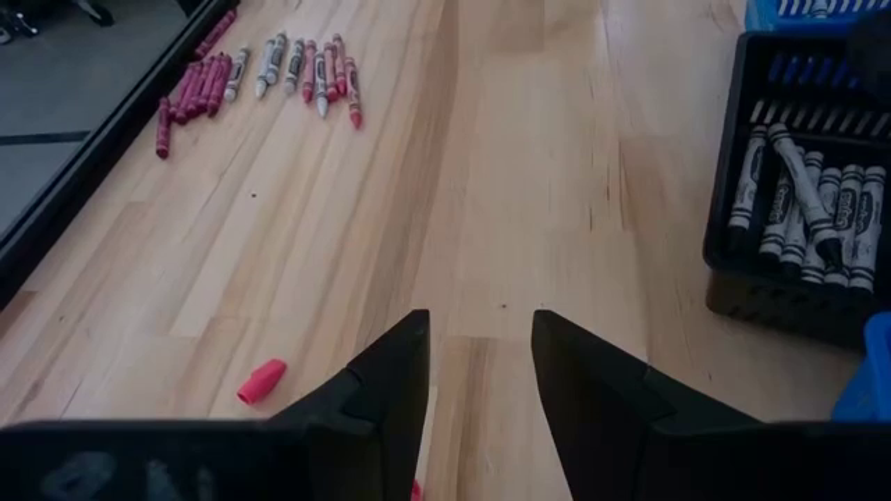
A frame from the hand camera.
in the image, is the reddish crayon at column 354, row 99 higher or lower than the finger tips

higher

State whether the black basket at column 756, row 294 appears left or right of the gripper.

right

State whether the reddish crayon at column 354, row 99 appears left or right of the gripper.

left

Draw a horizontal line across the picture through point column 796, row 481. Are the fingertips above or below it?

above

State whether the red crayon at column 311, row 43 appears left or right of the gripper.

left

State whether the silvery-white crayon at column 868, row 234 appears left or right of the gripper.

right

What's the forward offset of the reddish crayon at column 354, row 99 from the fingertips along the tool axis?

27.1 centimetres

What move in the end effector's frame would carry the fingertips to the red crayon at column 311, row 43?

14.0 centimetres left; 9.8 centimetres up; 36.3 centimetres forward

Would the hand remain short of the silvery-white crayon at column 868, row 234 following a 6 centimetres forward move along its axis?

yes

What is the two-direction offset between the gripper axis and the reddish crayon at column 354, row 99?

8.4 centimetres left; 4.9 centimetres up

